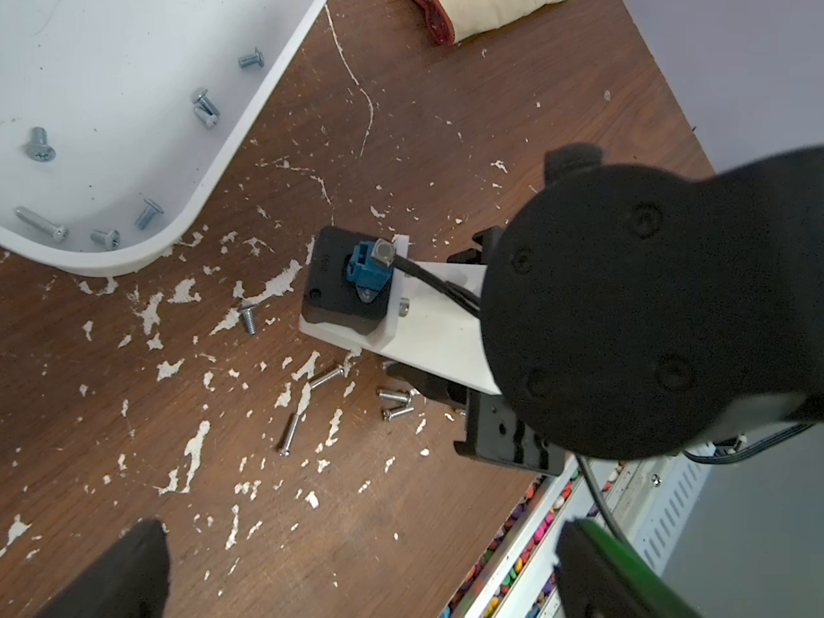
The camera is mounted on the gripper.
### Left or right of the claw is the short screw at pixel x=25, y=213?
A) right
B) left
B)

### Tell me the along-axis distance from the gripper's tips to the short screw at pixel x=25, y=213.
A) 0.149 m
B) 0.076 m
A)

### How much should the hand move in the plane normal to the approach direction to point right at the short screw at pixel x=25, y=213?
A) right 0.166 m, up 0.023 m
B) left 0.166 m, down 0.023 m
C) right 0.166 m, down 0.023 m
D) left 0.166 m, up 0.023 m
D)

